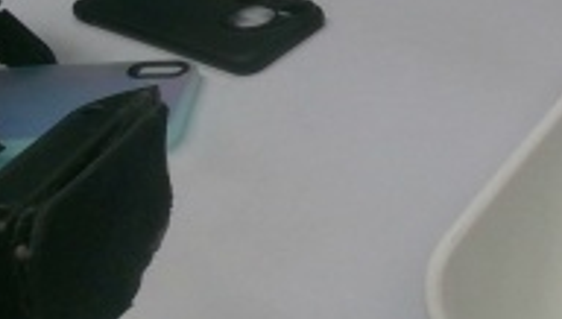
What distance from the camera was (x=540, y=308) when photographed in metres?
0.181

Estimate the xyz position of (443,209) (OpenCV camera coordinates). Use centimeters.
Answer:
(6.6, 2.0, 25.5)

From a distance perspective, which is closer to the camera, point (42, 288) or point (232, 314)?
point (42, 288)

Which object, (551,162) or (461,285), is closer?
(461,285)

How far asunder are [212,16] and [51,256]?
1.120ft

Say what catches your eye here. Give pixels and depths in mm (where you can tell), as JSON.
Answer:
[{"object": "black case", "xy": [194, 16], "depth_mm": 400}, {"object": "iridescent case", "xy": [83, 95]}]

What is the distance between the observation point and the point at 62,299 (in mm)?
73

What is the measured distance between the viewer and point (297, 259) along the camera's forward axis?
24.9 cm

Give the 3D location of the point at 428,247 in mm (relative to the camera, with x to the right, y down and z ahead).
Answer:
(57, 33, 241)

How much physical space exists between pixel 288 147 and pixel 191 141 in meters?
0.048

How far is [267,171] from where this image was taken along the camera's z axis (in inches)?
11.41

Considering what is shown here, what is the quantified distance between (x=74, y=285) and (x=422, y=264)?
7.07 inches

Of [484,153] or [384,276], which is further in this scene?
[484,153]

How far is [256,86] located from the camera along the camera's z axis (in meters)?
0.345

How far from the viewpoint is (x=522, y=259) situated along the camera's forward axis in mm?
150

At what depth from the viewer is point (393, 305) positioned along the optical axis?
0.738 feet

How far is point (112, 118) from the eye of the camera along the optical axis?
0.085 meters

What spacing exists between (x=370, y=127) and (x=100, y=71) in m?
0.156
